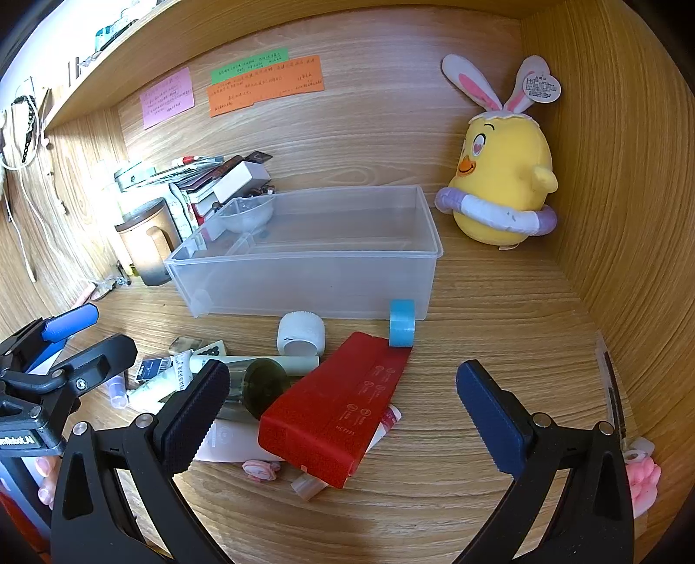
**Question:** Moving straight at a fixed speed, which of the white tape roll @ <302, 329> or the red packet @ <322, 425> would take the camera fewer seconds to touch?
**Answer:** the red packet

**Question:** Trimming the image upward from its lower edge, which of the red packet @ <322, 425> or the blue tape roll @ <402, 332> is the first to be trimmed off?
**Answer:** the red packet

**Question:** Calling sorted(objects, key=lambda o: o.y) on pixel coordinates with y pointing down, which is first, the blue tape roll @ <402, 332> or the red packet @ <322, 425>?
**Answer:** the blue tape roll

